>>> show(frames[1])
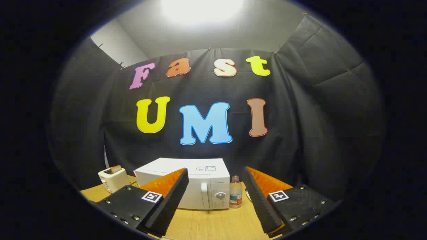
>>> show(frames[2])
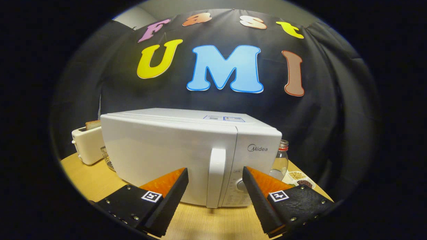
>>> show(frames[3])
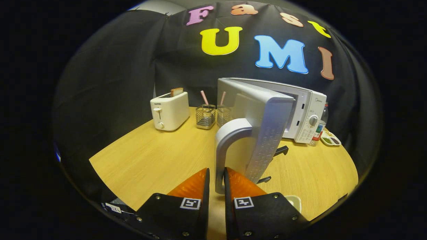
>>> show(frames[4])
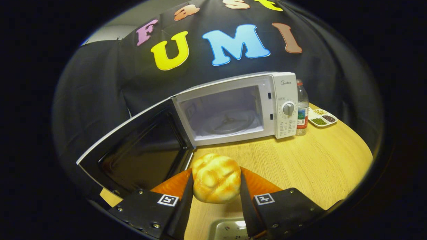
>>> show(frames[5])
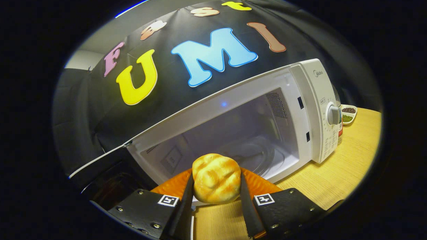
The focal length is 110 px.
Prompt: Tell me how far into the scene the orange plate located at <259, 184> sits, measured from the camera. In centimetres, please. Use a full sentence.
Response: In camera coordinates, the orange plate located at <259, 184> has a depth of 8.5 centimetres.

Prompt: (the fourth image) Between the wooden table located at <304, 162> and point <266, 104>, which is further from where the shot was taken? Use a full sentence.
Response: Measured from the camera, the farther of point <266, 104> and the wooden table located at <304, 162> is point <266, 104>.

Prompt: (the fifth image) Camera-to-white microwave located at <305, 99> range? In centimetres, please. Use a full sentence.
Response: The camera depth at the white microwave located at <305, 99> is 13.7 centimetres.

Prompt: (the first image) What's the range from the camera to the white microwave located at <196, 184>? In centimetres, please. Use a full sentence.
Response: The white microwave located at <196, 184> lies at roughly 33.9 centimetres from the camera.

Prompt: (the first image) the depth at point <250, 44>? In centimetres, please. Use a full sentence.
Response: The camera is separated from point <250, 44> by 114.3 centimetres.

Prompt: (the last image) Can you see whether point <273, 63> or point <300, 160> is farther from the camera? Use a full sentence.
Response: Comparing point <273, 63> with point <300, 160>, the object at greater depth is point <273, 63>.

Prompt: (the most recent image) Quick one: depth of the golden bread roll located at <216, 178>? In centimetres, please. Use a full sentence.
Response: From where the picture was taken, the golden bread roll located at <216, 178> is about 9.9 centimetres away.

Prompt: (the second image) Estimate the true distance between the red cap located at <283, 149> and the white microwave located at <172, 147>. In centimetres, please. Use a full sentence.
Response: As the crow flies, the red cap located at <283, 149> to the white microwave located at <172, 147> is 18.6 centimetres.

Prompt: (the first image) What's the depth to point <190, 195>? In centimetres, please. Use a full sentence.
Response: By my estimate, point <190, 195> is 33.3 centimetres from the camera.

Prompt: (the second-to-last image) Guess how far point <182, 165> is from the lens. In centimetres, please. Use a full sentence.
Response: In camera coordinates, point <182, 165> has a depth of 29.3 centimetres.

